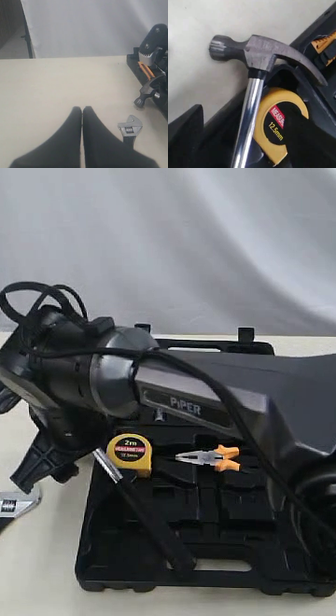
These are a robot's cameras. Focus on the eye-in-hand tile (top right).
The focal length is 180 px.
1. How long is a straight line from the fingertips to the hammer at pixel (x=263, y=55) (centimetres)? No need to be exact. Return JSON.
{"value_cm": 5}
